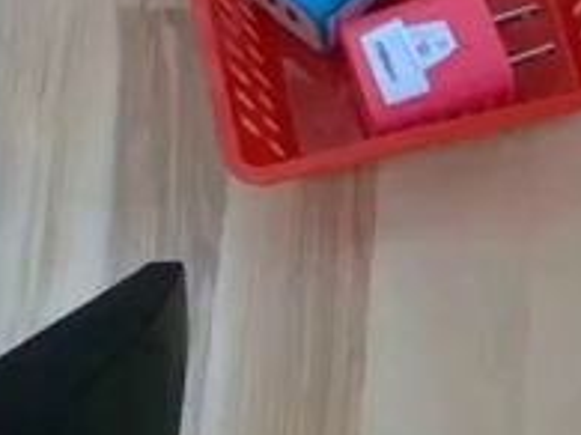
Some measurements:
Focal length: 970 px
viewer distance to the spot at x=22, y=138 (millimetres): 301
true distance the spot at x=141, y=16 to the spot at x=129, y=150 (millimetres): 44
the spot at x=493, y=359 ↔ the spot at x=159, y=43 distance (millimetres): 139
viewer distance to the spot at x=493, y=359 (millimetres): 272
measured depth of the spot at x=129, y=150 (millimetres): 296
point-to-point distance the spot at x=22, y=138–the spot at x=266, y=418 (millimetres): 114
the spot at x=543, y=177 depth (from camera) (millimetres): 280
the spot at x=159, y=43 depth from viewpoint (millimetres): 303
